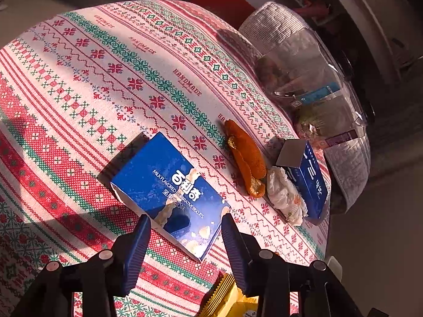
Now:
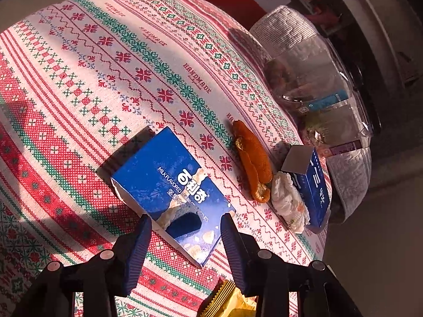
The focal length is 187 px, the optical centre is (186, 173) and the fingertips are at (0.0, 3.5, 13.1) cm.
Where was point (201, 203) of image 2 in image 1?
[196, 200]
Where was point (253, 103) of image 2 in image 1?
[244, 101]
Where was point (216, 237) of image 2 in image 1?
[212, 232]
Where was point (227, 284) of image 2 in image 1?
[227, 278]
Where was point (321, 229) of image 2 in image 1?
[320, 220]
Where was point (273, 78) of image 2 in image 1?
[264, 75]
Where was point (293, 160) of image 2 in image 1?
[287, 154]
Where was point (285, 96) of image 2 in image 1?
[276, 92]
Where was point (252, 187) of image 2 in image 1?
[246, 183]
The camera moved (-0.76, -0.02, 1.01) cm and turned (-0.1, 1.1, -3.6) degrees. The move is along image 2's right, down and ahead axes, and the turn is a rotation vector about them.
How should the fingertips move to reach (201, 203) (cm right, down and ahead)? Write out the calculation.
Same point in image 1: (196, 200)
Lens distortion: too large to triangulate
Depth ≈ 13.5 cm
Right of the camera = (x - centre x) · depth / focal length = (201 - 186) · 13.5 / 187 = 1.1 cm
Down from the camera = (y - centre y) · depth / focal length = (203 - 173) · 13.5 / 187 = 2.2 cm
Offset = (right, down, depth) - fingertips = (1.1, 2.2, 13.5) - (0.0, 3.5, 13.1) = (1.1, -1.3, 0.4) cm
Is that point where the fingertips would close? maybe
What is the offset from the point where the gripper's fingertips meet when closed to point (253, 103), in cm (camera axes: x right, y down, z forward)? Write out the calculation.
Same point in image 1: (244, 101)
Lens distortion: too large to triangulate
Depth ≈ 21.0 cm
Right of the camera ≈ 8.2 cm
Down from the camera ≈ -8.7 cm
Offset = (right, down, depth) - fingertips = (8.2, -8.7, 21.0) - (0.0, 3.5, 13.1) = (8.2, -12.2, 7.9) cm
Is that point where the fingertips would close? no
